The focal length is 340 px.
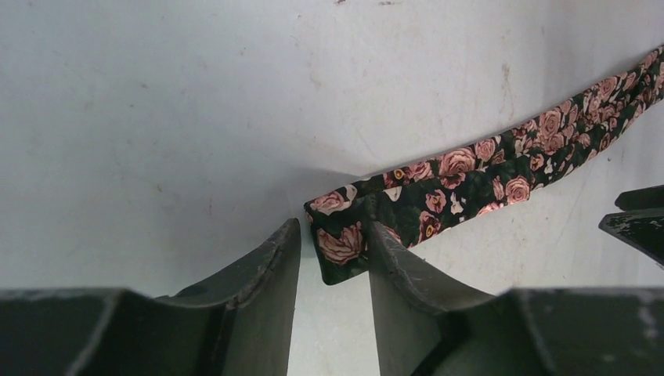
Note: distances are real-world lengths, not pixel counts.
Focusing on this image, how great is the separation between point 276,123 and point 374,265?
7.3 cm

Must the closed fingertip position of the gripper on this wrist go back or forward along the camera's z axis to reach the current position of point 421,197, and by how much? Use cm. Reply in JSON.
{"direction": "forward", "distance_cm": 3.5}

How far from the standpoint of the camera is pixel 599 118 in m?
0.34

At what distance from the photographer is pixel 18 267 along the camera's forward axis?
0.330ft

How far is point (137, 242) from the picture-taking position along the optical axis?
0.388 ft

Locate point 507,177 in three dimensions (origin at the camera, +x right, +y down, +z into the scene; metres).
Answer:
(0.119, -0.008, 0.230)

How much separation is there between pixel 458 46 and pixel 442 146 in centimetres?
6.6

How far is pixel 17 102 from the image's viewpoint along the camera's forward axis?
0.323 ft

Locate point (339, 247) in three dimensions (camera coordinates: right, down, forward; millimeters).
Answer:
(2, 27, 153)

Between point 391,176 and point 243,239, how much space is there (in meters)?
0.09

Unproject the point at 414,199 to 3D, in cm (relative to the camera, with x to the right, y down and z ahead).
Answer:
(4.3, 0.6, 18.1)

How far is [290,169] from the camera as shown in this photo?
0.496 ft

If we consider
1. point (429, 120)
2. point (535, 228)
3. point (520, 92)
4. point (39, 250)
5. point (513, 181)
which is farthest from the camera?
point (535, 228)

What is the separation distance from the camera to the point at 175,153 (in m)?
0.12

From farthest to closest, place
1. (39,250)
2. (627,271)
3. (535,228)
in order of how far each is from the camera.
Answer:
(627,271)
(535,228)
(39,250)

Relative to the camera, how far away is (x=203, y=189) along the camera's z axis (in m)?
0.13

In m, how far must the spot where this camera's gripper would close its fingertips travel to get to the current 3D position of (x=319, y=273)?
0.03

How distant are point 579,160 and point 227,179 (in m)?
0.33

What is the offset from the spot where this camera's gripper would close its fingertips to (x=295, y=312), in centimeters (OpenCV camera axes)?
(-1.6, 4.1, 0.8)

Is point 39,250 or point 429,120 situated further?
point 429,120

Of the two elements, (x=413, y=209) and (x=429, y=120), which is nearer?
(x=413, y=209)

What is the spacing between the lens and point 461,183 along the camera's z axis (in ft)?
0.68

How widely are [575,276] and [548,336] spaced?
0.40m

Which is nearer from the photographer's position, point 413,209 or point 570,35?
point 413,209

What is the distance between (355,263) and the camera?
0.512 ft

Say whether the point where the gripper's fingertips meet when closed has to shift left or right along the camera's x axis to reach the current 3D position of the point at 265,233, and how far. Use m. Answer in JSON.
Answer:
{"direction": "left", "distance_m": 0.028}

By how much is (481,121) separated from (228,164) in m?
0.18
